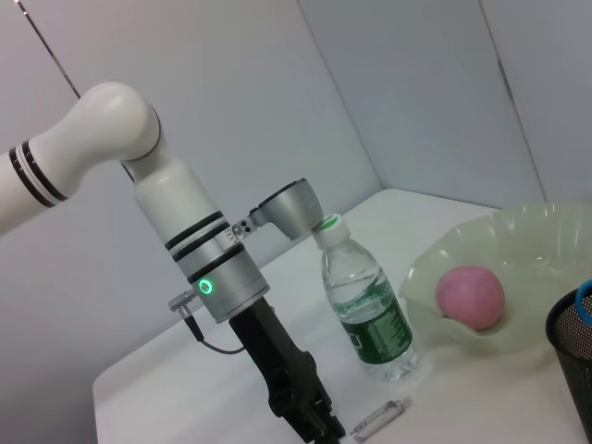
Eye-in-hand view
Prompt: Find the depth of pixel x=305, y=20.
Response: 92 cm

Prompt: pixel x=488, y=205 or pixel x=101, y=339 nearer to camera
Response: Pixel x=488, y=205

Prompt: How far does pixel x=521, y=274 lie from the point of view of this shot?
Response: 60 cm

